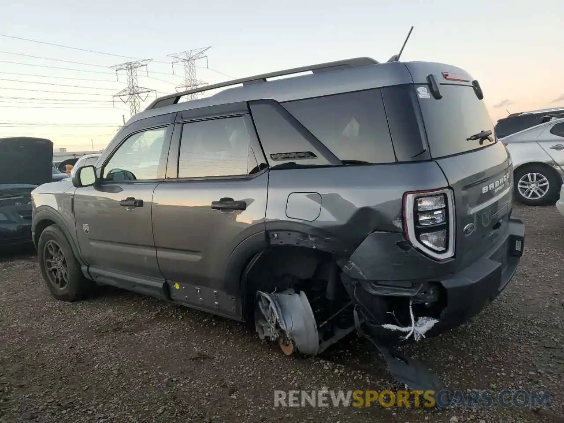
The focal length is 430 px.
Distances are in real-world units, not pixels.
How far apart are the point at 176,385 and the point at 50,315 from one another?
219cm

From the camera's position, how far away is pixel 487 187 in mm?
2766

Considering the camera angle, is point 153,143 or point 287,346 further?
point 153,143

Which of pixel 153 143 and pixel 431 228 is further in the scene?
pixel 153 143

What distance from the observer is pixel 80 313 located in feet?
14.5

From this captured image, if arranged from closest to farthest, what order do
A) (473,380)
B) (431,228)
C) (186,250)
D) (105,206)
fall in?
(431,228) < (473,380) < (186,250) < (105,206)

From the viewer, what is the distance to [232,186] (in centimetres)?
308

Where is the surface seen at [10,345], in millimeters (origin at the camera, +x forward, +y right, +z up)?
(3738, -2367, -1165)

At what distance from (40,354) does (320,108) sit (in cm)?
301

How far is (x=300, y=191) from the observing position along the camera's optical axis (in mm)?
2684

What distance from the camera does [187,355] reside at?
334 centimetres

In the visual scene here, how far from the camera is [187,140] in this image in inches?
136

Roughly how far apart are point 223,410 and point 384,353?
3.56 feet

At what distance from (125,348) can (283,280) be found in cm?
150

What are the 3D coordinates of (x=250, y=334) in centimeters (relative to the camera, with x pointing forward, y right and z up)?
(363, -26, -104)

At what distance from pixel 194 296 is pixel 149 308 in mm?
1246

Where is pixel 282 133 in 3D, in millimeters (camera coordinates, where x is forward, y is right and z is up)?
(2863, 4, 522)

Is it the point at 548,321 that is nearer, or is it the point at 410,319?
the point at 410,319

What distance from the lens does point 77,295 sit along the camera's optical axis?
15.3 feet

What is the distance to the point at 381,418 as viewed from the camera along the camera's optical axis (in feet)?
8.14

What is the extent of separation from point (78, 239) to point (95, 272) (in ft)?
1.30

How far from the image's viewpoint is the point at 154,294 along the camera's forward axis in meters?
3.75

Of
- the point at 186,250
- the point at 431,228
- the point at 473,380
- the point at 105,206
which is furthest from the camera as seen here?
the point at 105,206
